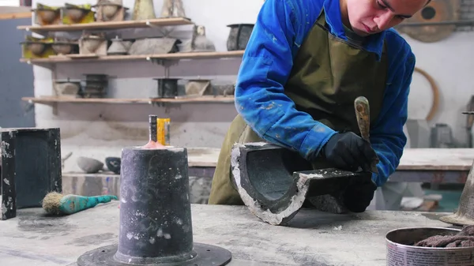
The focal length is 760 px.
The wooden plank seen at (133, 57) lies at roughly 442.7 cm from the camera.
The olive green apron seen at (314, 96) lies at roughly 190.9 cm from the camera.
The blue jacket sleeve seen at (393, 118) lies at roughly 202.2 cm from the camera.
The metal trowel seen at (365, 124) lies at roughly 170.6 cm from the camera.
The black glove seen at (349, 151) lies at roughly 173.0 cm from the camera.
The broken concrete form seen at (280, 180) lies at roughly 193.8 cm from the camera.
